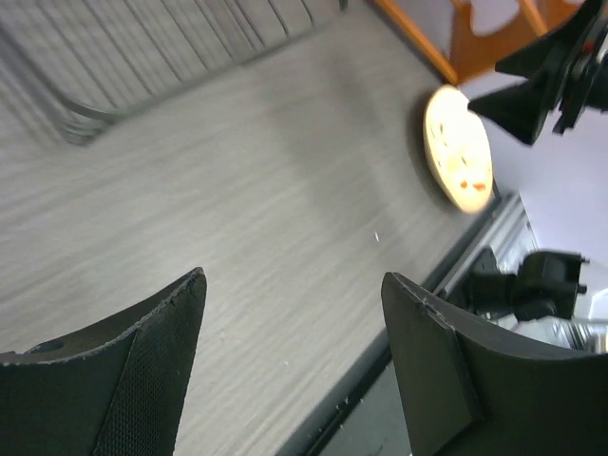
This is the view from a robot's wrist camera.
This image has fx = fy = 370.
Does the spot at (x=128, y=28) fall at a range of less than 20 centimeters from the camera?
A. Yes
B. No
B

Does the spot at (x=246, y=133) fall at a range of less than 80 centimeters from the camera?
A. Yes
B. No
A

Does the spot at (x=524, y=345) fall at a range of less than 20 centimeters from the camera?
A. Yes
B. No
A

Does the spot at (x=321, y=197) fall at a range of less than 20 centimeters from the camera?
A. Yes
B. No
B

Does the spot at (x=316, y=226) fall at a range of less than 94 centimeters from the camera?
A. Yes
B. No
A

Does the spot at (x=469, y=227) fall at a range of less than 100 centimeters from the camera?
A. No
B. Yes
B

